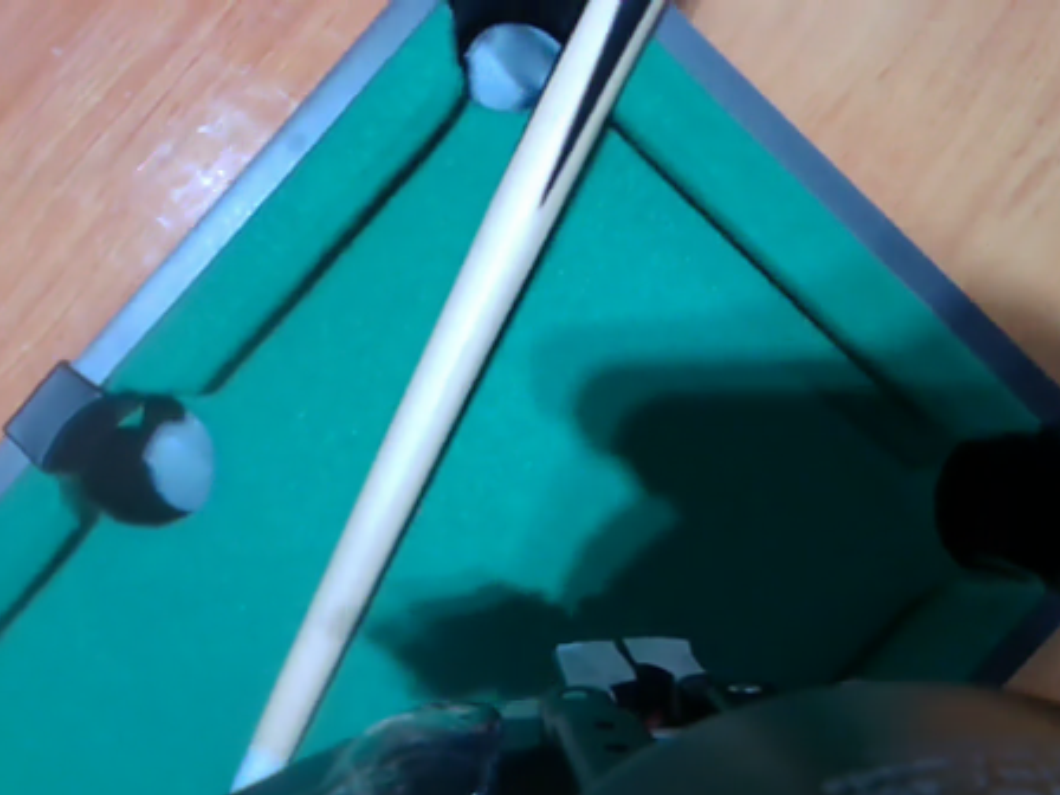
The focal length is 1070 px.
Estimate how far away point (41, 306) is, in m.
0.34
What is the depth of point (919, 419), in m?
0.28
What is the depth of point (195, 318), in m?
0.27
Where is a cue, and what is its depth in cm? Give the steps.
Position in the image: (464, 339)
Edges: (412, 377), (465, 403)
Size in pixels = sqrt((465 - 412)^2 + (403 - 377)^2) = 59 px
True size: about 1.5 cm
Distance from the camera = focal length * true size / size in pixels = 1070 * 1.5 / 59 = 27.2 cm
